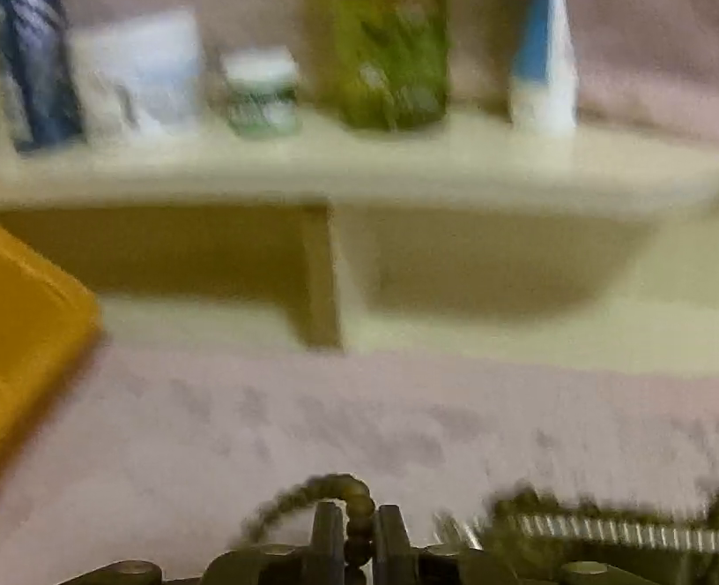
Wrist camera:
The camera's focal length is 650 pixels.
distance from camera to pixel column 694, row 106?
roughly 25.5 centimeters
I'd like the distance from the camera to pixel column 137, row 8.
roughly 29.2 centimeters
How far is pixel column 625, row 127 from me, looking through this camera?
roughly 26.6 centimeters
